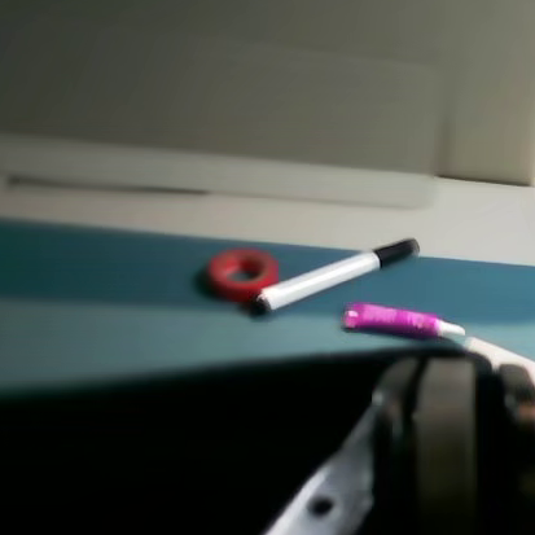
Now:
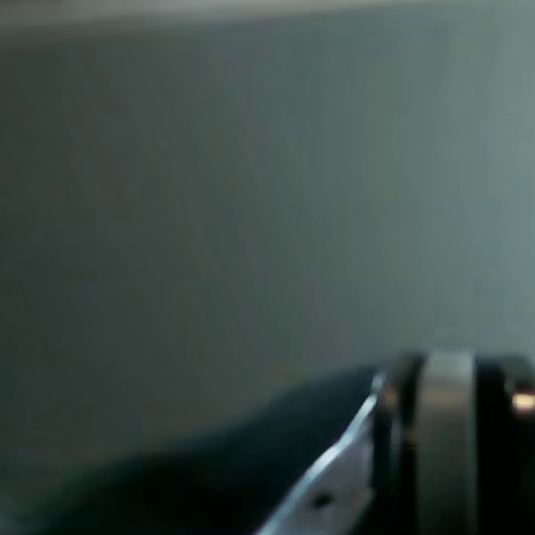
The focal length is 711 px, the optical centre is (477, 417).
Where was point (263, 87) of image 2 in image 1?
out of view
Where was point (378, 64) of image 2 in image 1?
out of view
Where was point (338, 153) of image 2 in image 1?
out of view
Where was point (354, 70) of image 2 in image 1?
out of view
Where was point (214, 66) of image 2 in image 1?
out of view
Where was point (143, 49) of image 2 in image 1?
out of view
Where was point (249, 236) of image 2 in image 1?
out of view
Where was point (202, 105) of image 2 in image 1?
out of view
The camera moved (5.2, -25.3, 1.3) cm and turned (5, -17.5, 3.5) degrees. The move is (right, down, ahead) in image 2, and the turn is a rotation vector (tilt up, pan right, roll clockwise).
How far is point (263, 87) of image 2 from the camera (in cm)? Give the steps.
Same point in image 1: out of view, so can't triangulate
Depth by eye ~ 34.2 cm
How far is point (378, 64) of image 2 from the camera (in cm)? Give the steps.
Same point in image 1: out of view, so can't triangulate
Depth by eye ~ 33.5 cm
